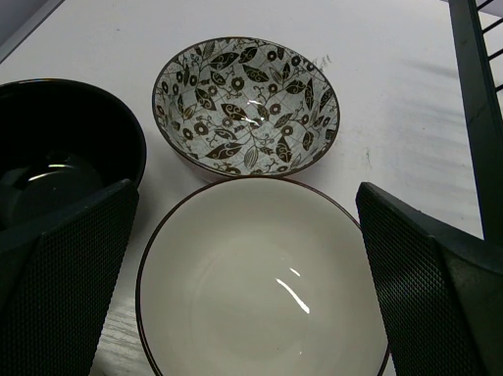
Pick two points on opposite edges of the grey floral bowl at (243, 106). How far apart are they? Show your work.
Actual size ≈ 11.6 cm
Opposite edges: (153, 106), (337, 106)
Size in the image = 337 - 153 = 184 px
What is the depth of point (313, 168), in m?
0.286
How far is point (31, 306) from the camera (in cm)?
8.3
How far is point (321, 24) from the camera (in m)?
0.396
